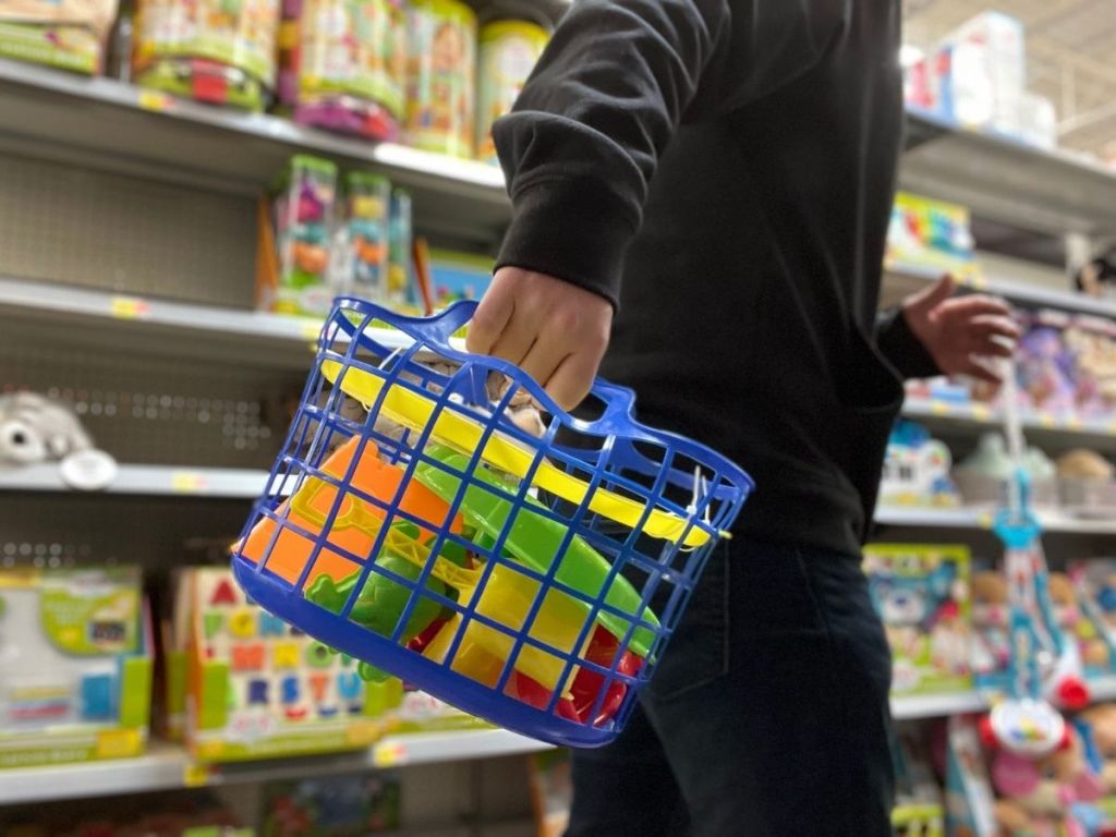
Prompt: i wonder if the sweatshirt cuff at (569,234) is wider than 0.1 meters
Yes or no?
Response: No.

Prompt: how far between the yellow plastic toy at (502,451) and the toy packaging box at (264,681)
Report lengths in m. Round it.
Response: Around 1.2 meters, point to point.

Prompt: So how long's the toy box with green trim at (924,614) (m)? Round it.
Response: Maybe 0.3 meters.

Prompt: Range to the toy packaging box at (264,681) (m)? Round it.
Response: 2.0 meters or so.

